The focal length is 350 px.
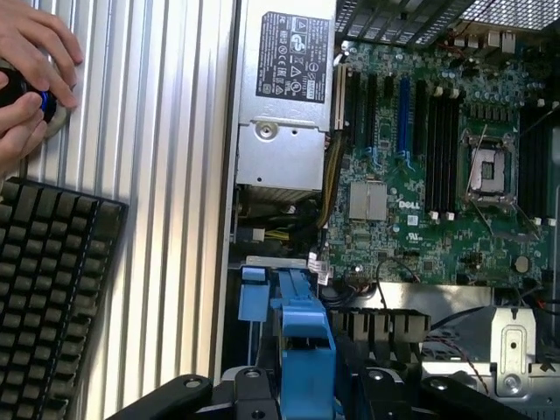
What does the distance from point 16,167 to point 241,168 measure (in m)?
0.299

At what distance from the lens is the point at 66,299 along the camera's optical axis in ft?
1.139

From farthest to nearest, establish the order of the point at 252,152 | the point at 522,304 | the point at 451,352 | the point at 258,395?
the point at 522,304 > the point at 451,352 > the point at 252,152 > the point at 258,395

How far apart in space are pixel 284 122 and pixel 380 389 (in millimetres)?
191

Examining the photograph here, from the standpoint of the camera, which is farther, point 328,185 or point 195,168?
point 195,168

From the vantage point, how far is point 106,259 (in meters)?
0.362

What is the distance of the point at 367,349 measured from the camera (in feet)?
1.041

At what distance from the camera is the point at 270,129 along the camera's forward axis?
0.245 m

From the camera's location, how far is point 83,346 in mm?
353

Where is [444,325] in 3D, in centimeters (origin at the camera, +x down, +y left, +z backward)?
(12.6, -18.8, -38.8)

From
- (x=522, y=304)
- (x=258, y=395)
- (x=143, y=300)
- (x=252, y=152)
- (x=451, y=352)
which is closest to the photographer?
(x=258, y=395)

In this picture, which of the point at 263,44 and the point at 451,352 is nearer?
the point at 263,44

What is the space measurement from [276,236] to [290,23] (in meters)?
0.173

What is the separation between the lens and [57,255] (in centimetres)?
34.8

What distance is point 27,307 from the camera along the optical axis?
344 mm

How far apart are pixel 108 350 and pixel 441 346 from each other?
0.364 metres

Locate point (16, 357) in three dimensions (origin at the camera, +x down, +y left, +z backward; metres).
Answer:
(0.142, 0.261, -0.338)

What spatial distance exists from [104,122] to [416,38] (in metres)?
0.374

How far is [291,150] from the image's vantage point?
0.806ft

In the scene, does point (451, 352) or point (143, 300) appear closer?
point (451, 352)

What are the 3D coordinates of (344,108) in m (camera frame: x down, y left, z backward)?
(-0.123, -0.075, -0.399)

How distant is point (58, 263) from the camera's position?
348 millimetres
